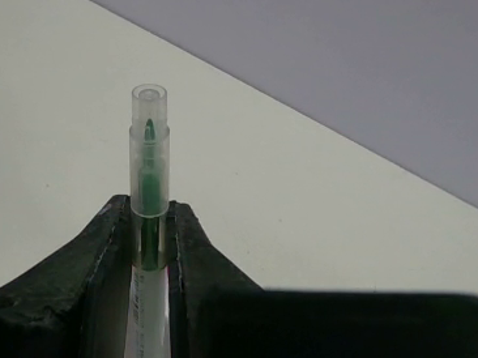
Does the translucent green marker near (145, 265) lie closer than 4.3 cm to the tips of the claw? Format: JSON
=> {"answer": true}
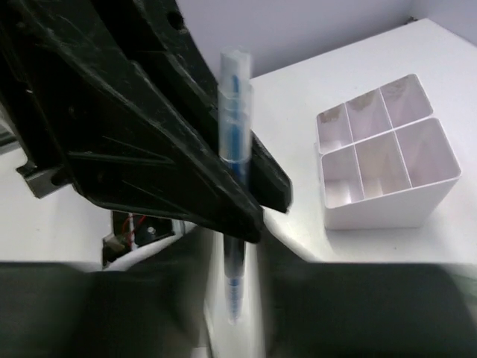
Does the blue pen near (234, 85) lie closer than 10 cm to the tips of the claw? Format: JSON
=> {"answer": true}
